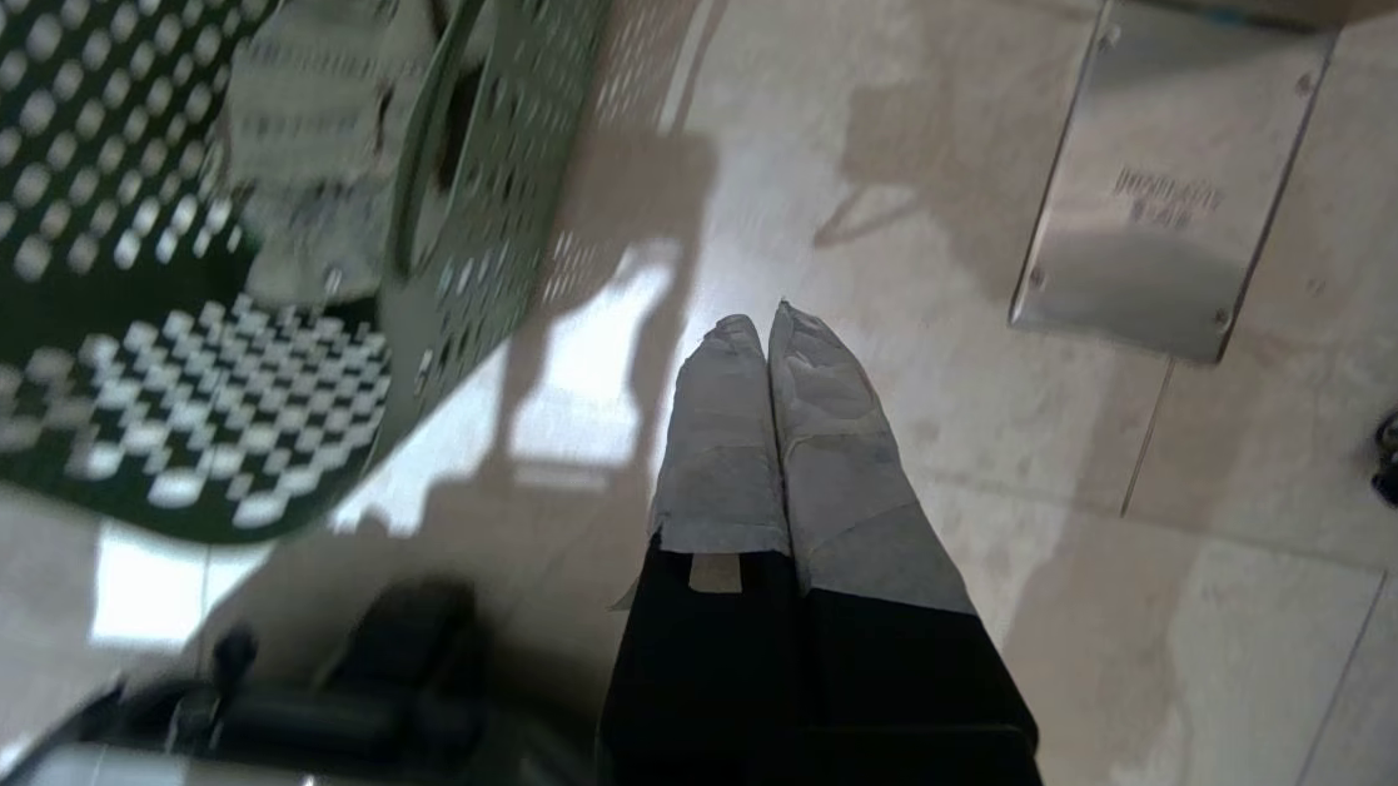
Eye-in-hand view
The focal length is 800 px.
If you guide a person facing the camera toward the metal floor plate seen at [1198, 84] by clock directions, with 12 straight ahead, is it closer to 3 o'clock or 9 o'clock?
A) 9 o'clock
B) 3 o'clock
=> A) 9 o'clock
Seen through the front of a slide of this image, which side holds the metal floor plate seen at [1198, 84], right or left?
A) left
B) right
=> B) right
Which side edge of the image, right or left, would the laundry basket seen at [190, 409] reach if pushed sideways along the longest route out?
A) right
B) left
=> A) right
